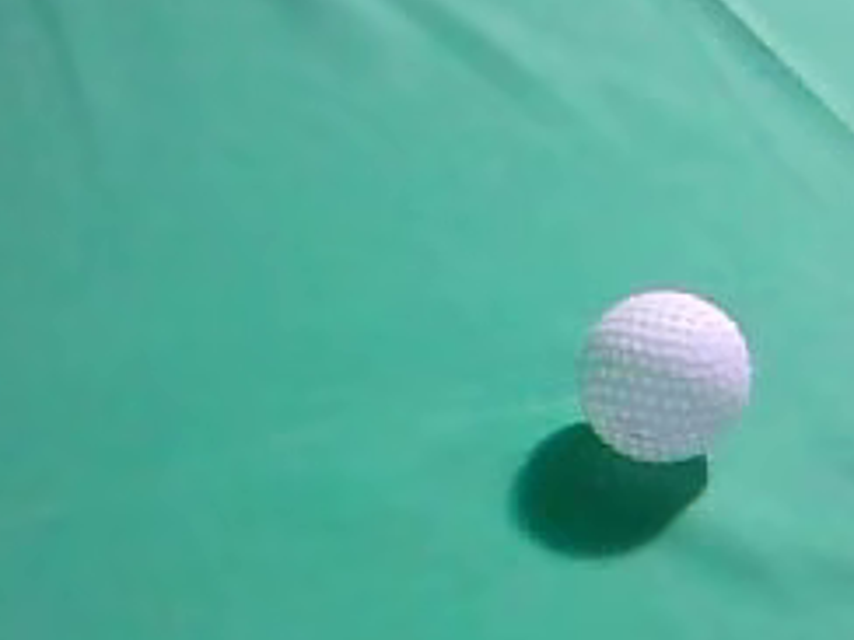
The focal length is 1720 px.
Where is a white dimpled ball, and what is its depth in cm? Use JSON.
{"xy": [666, 372], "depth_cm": 38.1}
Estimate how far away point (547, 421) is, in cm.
42.2
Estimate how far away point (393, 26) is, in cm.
58.3
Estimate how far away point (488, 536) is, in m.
0.391
